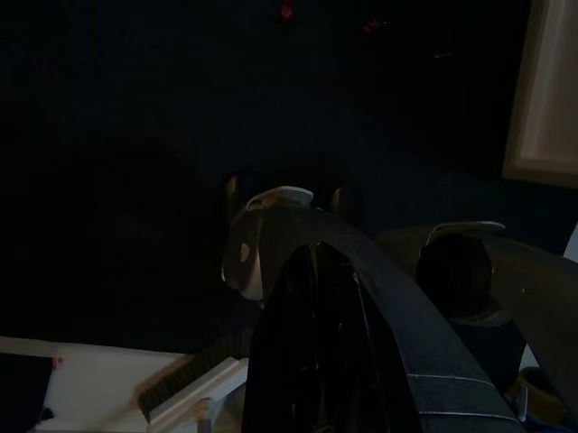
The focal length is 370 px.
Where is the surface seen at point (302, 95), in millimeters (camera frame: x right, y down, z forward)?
(17, -208, 637)

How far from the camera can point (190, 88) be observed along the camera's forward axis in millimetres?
594

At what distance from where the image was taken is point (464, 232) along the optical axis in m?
0.342

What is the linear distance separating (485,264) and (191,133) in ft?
1.588

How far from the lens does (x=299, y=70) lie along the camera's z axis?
629mm

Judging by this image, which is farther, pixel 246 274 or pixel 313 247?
pixel 246 274

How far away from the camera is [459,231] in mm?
348

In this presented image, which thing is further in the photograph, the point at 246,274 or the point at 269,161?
the point at 269,161

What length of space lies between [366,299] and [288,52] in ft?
2.010

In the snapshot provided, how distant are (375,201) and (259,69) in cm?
32.3

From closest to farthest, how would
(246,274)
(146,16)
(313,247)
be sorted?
(313,247) → (246,274) → (146,16)

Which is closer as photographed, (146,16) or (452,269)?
(452,269)

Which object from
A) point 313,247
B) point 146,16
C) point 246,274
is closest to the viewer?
point 313,247

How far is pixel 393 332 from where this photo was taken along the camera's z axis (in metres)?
0.085

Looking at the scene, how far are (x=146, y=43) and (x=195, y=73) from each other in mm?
82

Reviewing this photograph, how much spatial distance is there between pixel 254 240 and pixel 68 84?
1.530 ft

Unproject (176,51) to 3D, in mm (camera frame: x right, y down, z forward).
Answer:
(-182, -257, 576)

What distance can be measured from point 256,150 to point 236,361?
1.176 feet

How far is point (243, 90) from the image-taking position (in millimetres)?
610

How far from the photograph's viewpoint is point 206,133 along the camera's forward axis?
615 millimetres

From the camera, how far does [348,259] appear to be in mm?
97

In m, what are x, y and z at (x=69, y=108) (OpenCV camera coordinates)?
(-0.344, -0.165, 0.566)

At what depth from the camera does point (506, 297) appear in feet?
0.902
